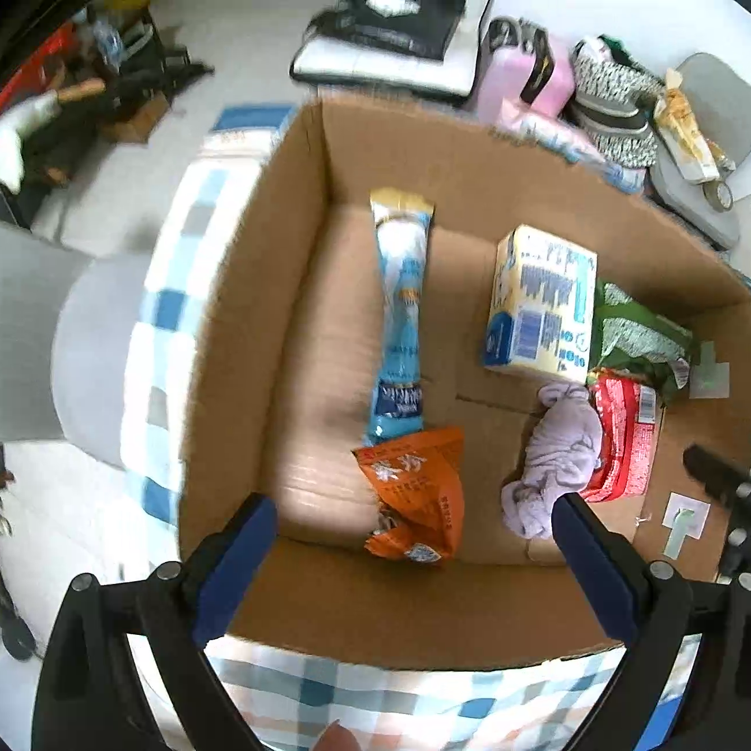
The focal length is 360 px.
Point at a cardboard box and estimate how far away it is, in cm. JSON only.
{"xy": [288, 348], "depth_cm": 21.7}
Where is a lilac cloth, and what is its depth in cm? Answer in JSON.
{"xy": [561, 454], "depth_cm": 20.5}
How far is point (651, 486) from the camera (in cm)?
25.9
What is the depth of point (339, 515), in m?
0.222
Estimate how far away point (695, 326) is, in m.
0.237
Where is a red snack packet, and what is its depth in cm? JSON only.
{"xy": [413, 470], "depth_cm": 18.6}
